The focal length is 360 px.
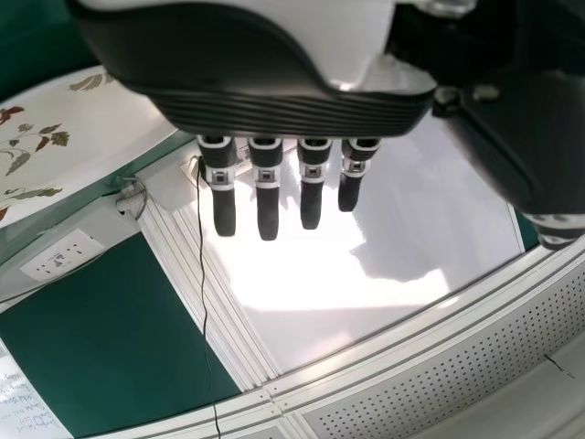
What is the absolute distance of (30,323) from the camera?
2.183 ft

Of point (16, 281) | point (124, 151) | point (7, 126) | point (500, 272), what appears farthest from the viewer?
point (500, 272)

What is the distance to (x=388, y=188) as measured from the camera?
67.4cm

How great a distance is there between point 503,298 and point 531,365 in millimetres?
254

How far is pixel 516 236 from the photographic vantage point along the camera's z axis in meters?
0.712

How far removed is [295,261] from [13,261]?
560 millimetres

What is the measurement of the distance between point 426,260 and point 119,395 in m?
0.769

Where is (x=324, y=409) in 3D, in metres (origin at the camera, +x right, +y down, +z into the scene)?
(0.059, 0.461, 0.740)

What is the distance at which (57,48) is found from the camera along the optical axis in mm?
121

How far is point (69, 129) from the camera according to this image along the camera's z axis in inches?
8.06

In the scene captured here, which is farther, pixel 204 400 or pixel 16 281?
pixel 204 400

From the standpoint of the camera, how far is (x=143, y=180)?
21.50 inches

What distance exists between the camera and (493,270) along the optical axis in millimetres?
721

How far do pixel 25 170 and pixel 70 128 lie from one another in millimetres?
62

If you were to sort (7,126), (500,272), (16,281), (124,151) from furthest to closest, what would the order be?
(500,272), (16,281), (124,151), (7,126)

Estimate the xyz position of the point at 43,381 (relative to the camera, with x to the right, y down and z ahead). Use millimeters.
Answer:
(-648, 439, 692)

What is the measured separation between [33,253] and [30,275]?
7.2cm

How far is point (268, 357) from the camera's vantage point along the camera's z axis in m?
0.716

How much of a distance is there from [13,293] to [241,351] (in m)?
0.517

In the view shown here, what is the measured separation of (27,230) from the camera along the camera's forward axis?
0.515m

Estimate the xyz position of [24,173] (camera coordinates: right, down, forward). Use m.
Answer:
(-0.211, -0.027, 0.223)

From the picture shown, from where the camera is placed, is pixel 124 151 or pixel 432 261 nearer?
pixel 124 151

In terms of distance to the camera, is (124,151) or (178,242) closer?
(124,151)
